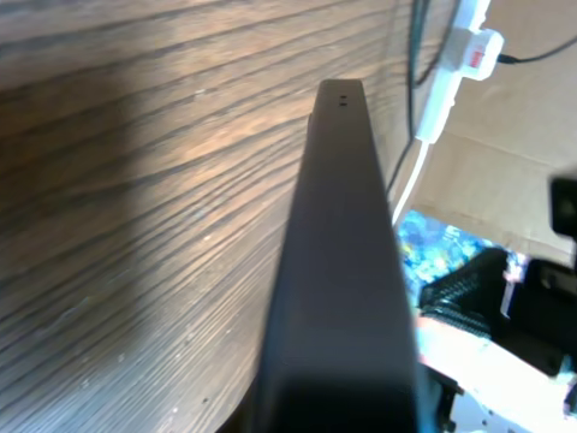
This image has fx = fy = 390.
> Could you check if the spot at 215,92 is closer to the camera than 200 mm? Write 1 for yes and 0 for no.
1
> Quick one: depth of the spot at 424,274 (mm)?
1065 mm
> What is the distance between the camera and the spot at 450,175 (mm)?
898 mm
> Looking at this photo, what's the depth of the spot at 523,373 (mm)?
254 mm
